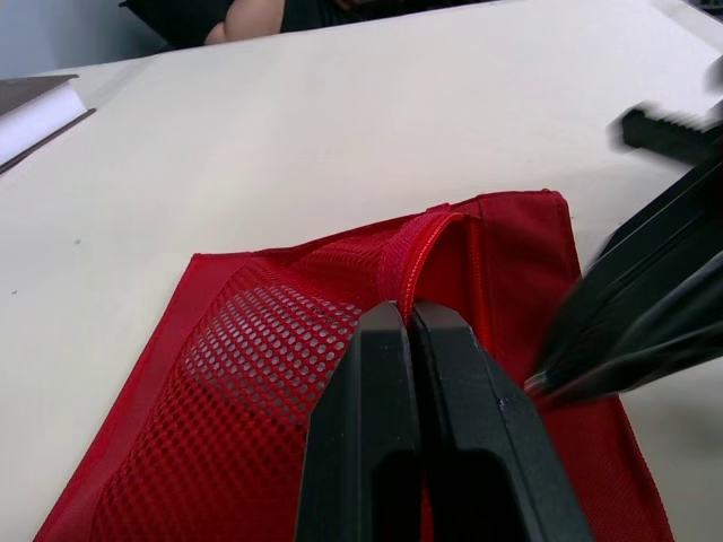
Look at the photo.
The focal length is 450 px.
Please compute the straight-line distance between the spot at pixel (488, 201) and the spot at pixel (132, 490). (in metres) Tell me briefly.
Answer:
Straight line: 0.166m.
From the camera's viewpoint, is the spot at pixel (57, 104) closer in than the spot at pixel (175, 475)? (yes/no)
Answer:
no
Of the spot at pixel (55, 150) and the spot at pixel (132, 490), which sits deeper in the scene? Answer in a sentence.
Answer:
I think the spot at pixel (55, 150).
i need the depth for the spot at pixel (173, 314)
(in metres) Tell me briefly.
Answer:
Approximately 0.198m.
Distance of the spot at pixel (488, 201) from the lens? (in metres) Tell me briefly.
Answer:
Maybe 0.194m.
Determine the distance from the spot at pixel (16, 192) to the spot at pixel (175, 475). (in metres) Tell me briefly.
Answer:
Looks like 0.318m.
